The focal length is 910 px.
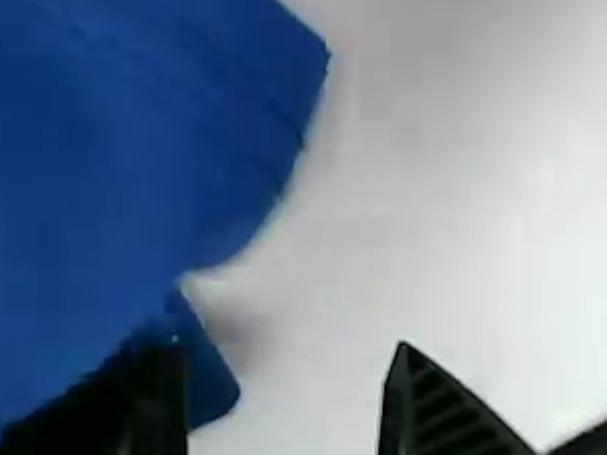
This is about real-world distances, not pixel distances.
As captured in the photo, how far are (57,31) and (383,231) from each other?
6.2 centimetres

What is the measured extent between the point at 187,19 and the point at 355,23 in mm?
23

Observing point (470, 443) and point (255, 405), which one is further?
point (255, 405)

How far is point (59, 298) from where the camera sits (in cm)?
13.6

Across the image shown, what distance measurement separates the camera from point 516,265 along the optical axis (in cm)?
16.2

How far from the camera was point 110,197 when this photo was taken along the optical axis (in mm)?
128

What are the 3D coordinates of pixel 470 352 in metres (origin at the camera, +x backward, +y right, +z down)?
(-0.173, 0.031, 0.023)

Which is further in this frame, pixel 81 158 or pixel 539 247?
pixel 539 247

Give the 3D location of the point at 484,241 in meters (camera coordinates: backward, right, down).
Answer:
(-0.156, 0.030, 0.002)

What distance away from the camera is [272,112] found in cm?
12.7

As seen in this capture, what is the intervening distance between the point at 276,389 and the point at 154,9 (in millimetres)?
77

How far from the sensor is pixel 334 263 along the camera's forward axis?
149 millimetres

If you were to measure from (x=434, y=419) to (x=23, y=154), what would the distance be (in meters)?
0.064

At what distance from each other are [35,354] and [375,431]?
0.071 m

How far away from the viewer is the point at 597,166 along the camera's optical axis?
0.153 meters

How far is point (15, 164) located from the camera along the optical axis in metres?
0.121

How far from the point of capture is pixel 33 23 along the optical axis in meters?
0.111

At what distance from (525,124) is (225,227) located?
48 millimetres

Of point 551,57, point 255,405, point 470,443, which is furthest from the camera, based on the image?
point 255,405

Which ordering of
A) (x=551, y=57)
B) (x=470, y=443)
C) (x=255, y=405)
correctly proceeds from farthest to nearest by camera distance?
(x=255, y=405), (x=551, y=57), (x=470, y=443)

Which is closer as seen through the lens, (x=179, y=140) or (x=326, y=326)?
(x=179, y=140)

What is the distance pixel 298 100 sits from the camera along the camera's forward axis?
12.8 centimetres

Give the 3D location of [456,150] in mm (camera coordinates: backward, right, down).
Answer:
(-143, 23, -12)
